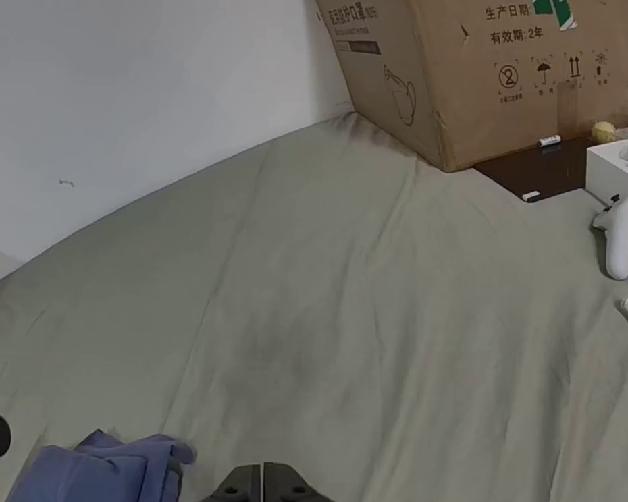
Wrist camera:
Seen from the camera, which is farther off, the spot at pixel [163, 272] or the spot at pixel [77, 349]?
the spot at pixel [163, 272]
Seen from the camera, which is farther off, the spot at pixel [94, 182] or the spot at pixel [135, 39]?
the spot at pixel [94, 182]
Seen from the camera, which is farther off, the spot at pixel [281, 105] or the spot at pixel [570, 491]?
the spot at pixel [281, 105]
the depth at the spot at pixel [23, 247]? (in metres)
1.117 meters
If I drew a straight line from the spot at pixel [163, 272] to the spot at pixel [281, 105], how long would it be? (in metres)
0.689 meters
